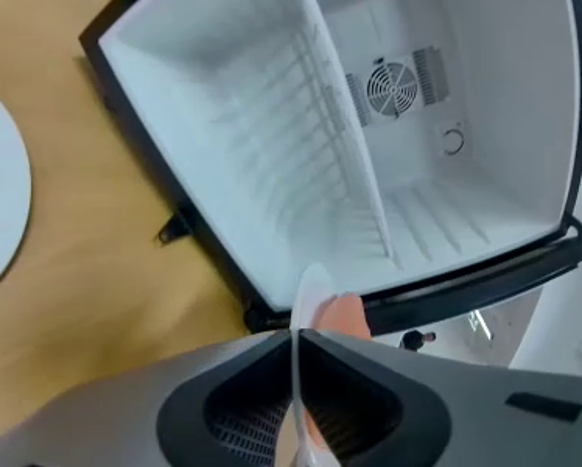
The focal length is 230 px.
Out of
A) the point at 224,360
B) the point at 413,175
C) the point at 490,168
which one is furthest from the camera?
the point at 413,175

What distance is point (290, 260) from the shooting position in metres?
0.379

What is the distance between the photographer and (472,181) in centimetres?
32.0

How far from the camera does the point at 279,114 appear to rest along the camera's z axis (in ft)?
1.149

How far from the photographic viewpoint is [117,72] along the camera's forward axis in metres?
0.152

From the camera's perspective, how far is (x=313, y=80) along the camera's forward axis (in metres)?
0.313

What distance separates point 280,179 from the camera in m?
0.420

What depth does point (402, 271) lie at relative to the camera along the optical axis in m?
0.278

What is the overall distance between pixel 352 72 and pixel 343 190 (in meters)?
0.203

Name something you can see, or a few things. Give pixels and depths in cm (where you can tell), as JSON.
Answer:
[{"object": "thin white wire shelf", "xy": [344, 109]}, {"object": "small round fan grille", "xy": [386, 87], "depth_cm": 30.2}]

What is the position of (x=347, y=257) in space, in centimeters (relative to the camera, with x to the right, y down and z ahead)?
(8.2, 3.5, 33.5)

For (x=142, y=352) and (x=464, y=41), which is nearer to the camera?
(x=142, y=352)

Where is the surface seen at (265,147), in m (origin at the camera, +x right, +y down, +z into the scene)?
(-0.044, -0.148, 0.385)

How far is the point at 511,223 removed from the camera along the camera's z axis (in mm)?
239

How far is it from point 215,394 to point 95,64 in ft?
0.867

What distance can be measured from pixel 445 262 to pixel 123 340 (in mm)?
349

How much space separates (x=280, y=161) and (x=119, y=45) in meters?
0.292
